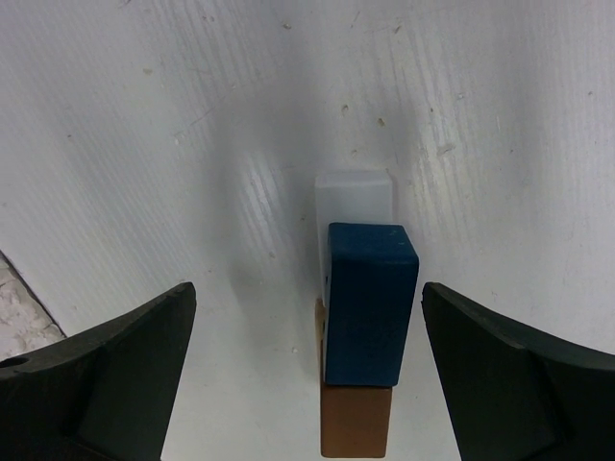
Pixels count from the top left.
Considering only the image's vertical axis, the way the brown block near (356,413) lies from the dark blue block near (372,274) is down.
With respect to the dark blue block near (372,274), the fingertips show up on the left side of the frame.
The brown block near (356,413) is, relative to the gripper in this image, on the right.
